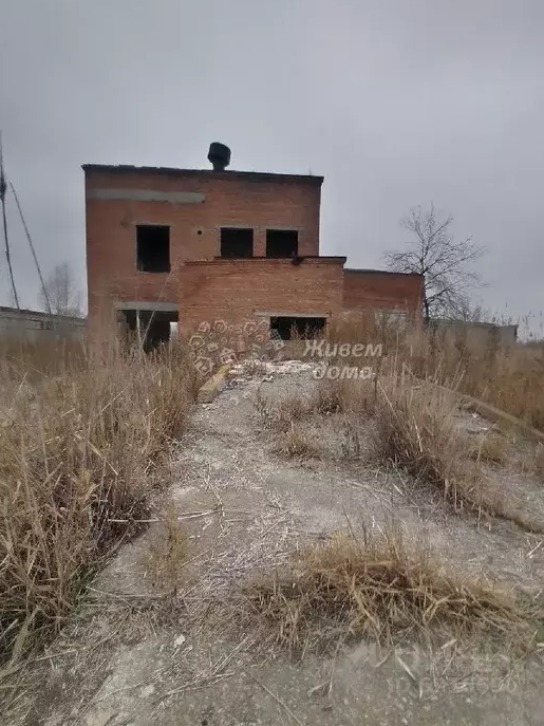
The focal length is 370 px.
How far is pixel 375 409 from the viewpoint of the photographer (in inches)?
139

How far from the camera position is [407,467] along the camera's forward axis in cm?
282

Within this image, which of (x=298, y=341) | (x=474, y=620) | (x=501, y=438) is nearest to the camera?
(x=474, y=620)

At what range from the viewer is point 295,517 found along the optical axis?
221 cm

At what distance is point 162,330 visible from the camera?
14.2 m

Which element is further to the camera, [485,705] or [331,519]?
[331,519]

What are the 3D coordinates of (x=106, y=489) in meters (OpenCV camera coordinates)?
(-0.92, 0.70, 2.07)

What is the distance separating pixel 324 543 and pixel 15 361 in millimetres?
2179

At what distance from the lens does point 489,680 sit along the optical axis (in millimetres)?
1220

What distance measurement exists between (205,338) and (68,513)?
6.51 metres

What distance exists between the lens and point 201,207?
53.3 ft

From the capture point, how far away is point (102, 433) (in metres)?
2.20

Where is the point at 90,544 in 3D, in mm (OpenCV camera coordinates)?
(-864, 863, 1789)

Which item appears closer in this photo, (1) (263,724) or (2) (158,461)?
(1) (263,724)

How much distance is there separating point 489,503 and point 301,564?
4.83 ft

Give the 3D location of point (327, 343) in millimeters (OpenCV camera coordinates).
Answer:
(1102, -384, 7121)

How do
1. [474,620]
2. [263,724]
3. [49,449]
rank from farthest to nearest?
[49,449]
[474,620]
[263,724]

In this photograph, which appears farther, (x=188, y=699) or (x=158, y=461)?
(x=158, y=461)

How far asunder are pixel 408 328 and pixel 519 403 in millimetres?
2755

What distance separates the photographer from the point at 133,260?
16388 millimetres

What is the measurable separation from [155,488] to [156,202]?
16450 mm

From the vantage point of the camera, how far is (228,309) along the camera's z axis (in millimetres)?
10955

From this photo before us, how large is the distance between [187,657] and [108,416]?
4.88 feet
